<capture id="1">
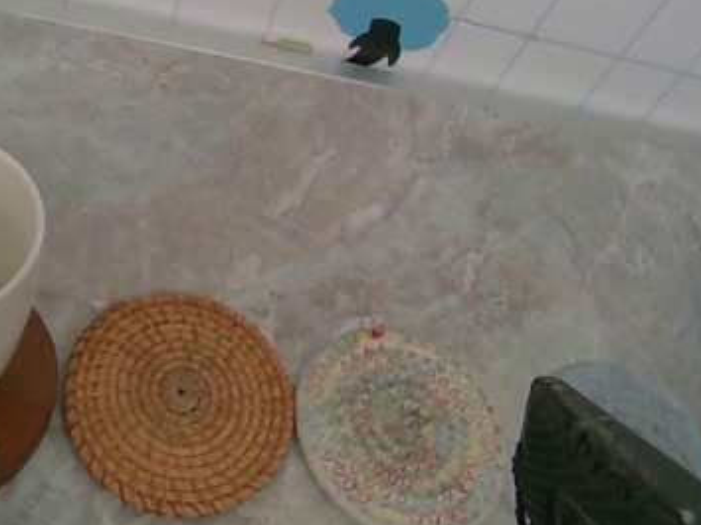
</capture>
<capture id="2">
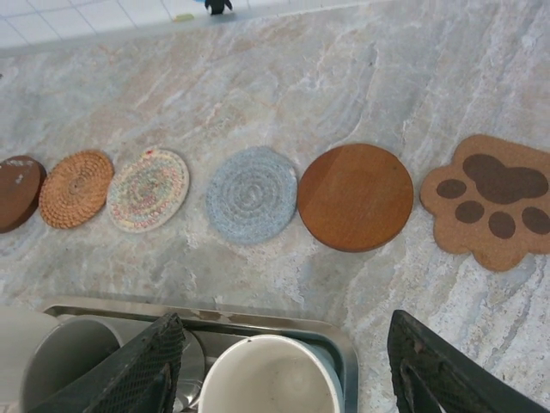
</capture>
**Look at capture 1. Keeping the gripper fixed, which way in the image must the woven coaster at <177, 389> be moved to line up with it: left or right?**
right

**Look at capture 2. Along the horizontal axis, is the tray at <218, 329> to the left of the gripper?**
Yes

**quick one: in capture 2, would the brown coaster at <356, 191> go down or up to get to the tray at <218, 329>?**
down

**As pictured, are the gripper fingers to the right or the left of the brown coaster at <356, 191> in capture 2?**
left

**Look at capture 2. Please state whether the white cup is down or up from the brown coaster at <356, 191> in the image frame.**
down

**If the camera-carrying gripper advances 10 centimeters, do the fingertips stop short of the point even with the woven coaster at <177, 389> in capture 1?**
Yes

